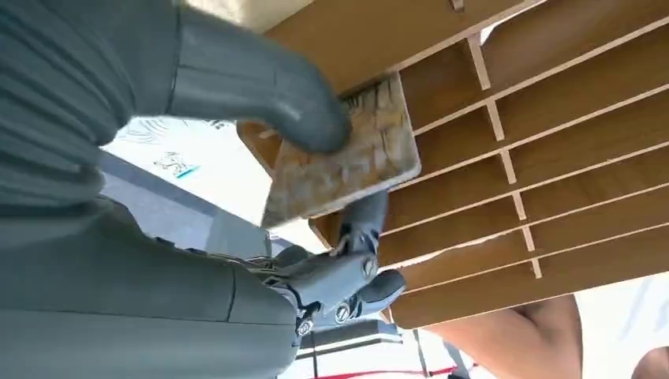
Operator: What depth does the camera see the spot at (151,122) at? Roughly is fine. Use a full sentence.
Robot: The camera is separated from the spot at (151,122) by 20 centimeters.
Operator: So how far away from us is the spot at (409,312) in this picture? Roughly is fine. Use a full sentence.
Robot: The image puts the spot at (409,312) at a depth of 24 centimeters.
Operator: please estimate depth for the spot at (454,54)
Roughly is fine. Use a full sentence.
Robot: The spot at (454,54) appears at a camera distance of 16 centimeters.
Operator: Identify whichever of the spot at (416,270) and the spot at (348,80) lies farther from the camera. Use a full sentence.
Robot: Comparing how far the spot at (416,270) and the spot at (348,80) are from the camera, the farther is the spot at (416,270).
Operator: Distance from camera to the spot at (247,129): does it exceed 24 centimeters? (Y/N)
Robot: N
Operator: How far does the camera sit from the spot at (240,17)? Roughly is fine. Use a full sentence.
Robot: The z-distance from the camera to the spot at (240,17) is 18 centimeters.
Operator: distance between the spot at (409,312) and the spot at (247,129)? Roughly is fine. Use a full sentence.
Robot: The actual distance between the spot at (409,312) and the spot at (247,129) is close to 17 centimeters.
